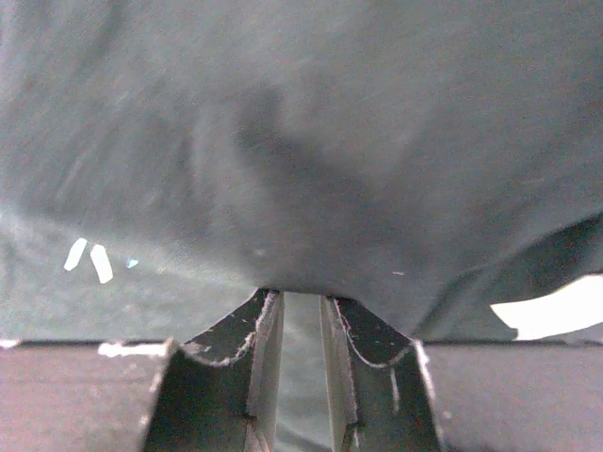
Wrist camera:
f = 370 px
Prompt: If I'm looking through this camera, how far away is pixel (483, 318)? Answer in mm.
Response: 142 millimetres

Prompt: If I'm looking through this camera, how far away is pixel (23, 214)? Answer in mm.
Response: 167 millimetres

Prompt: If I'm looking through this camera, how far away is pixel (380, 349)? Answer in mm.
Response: 72 millimetres

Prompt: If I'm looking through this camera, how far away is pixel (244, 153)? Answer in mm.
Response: 137 millimetres

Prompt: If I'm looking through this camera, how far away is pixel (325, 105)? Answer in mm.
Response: 125 millimetres

